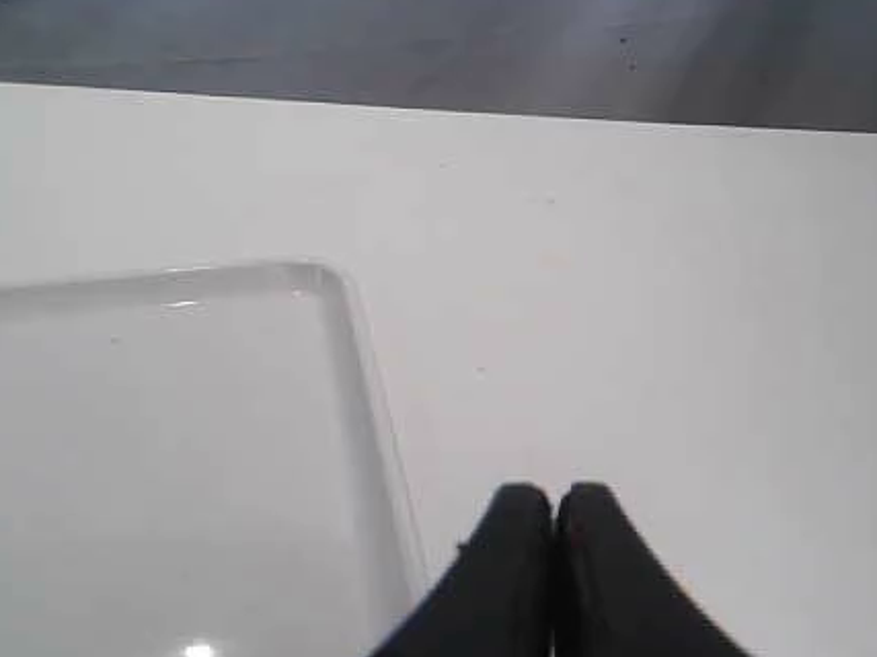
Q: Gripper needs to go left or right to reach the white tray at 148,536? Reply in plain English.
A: The side of the gripper that the white tray at 148,536 is on is the left.
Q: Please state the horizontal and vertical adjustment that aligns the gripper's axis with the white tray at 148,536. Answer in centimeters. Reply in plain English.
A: The sideways and vertical offset from the gripper's axis to the white tray at 148,536 is 13.4 centimeters to the left and 11.8 centimeters down.
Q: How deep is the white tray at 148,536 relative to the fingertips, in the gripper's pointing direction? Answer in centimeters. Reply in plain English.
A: Only counting the approach direction, the white tray at 148,536 is forward of the fingertip plane by 20.7 centimeters.
